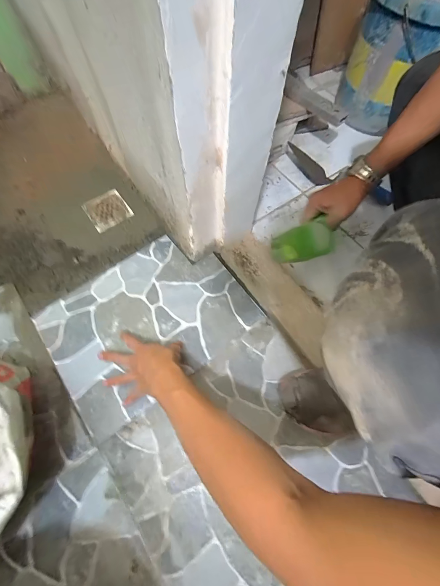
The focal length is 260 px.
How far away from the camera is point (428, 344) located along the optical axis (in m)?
0.108

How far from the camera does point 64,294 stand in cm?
58.5

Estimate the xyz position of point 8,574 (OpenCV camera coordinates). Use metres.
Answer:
(-0.330, 0.440, 0.402)

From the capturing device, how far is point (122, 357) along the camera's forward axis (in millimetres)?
487

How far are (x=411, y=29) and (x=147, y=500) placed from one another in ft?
3.678

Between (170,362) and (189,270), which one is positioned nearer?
(170,362)

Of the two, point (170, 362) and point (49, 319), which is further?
point (49, 319)

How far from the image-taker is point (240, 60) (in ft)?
0.861

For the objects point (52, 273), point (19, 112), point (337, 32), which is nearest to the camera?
point (52, 273)

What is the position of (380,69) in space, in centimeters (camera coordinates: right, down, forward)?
(43.5, -60.6, 69.8)

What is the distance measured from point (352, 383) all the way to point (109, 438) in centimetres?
48.3

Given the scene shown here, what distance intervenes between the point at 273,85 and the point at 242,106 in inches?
1.83

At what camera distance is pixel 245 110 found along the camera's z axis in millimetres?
317

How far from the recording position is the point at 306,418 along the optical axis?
1.374 feet

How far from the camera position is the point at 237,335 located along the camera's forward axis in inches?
21.21

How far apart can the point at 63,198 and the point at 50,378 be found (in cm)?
45.3

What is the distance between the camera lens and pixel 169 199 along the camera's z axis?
1.588 ft

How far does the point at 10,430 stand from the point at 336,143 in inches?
40.41

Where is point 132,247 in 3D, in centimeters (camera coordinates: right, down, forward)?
(-21.2, -11.0, 62.5)

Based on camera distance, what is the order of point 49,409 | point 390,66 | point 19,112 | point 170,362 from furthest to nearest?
point 19,112 > point 390,66 > point 49,409 > point 170,362

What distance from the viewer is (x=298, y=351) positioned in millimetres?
528

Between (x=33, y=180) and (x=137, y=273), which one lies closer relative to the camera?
(x=137, y=273)

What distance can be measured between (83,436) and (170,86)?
22.02 inches
